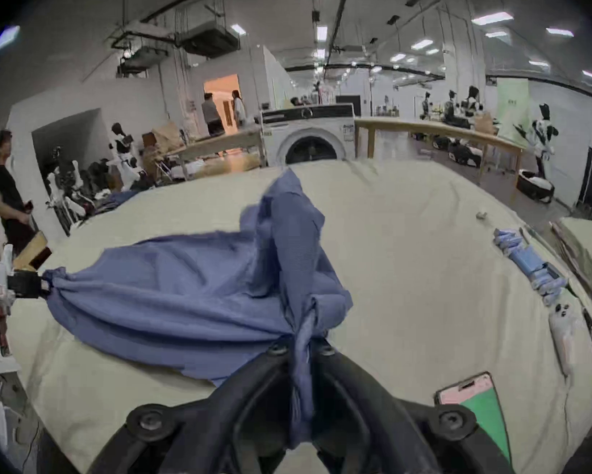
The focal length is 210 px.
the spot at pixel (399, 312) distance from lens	23.0 centimeters
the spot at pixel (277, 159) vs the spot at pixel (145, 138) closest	the spot at pixel (277, 159)
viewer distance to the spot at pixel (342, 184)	61.6 centimeters
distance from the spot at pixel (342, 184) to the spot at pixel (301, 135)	77.8 centimeters
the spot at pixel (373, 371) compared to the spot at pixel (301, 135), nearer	the spot at pixel (373, 371)
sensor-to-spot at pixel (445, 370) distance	15.3 centimeters
